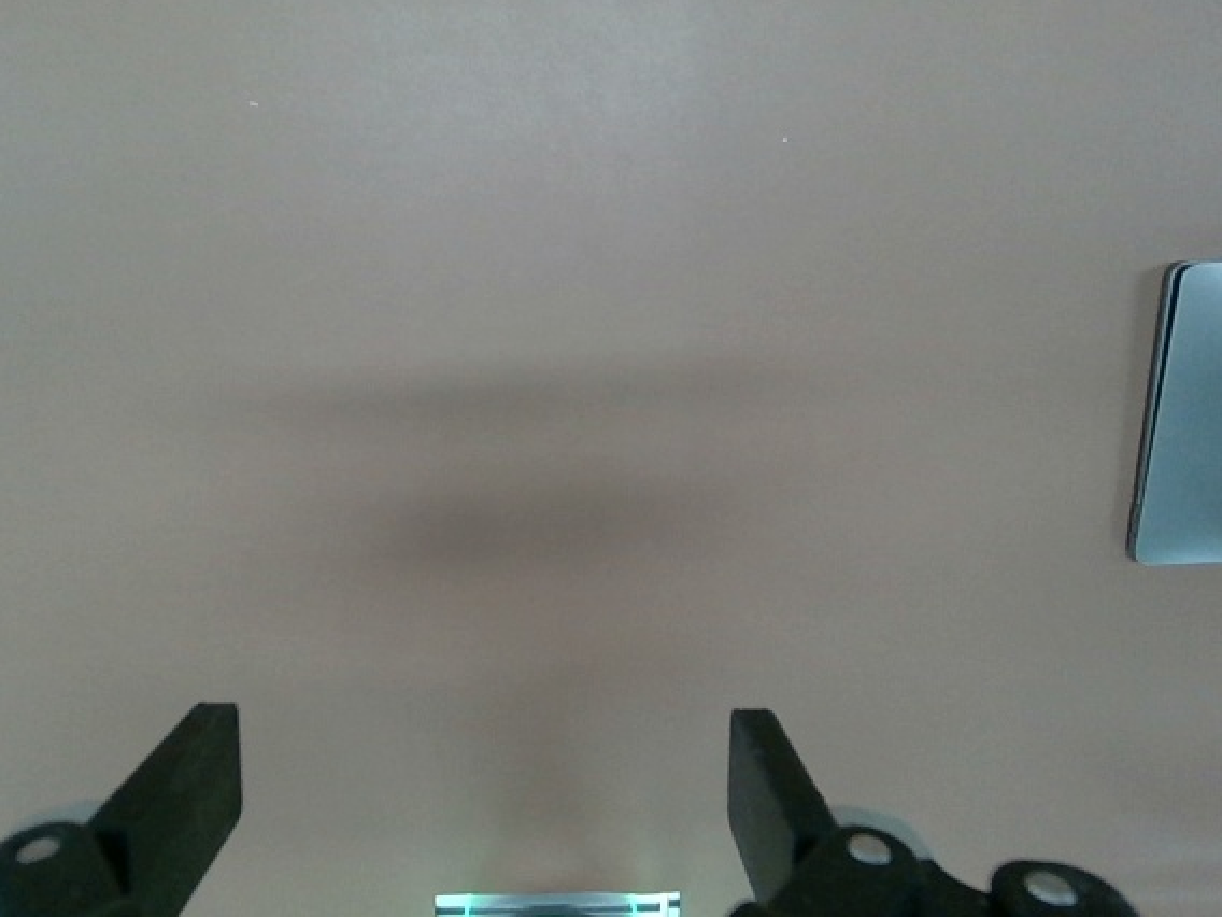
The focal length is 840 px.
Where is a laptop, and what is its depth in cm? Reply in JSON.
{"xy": [1180, 412], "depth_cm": 55.2}
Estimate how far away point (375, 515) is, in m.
0.579
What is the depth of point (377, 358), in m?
0.553
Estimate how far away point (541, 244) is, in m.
0.534
